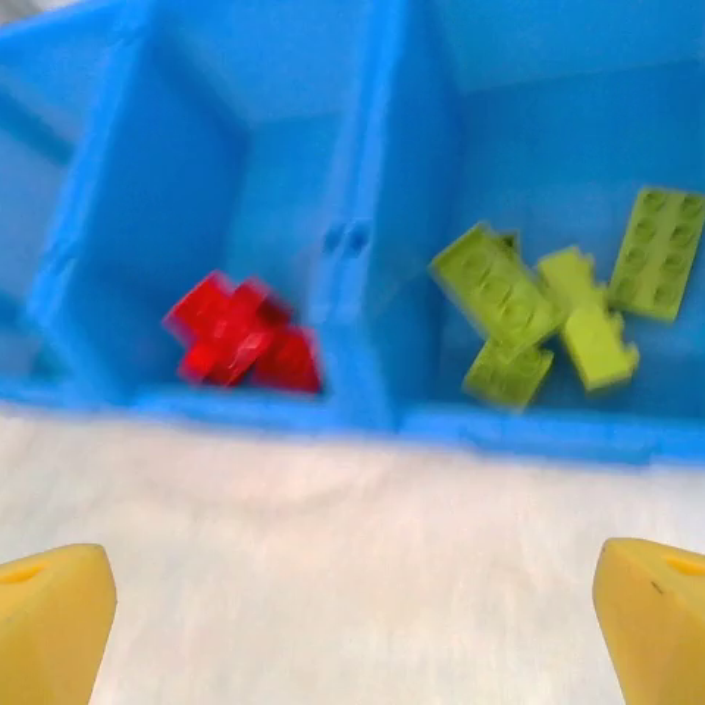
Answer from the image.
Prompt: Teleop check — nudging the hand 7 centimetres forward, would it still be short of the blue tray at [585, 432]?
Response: yes

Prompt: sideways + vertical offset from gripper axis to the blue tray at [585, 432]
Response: Go 9.1 centimetres to the right and 5.2 centimetres down.

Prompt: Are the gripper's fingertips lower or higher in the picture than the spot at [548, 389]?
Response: In the picture, the gripper's fingertips appear lower than the spot at [548, 389].

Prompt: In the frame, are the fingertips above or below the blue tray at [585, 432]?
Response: In the frame, the fingertips are below the blue tray at [585, 432].

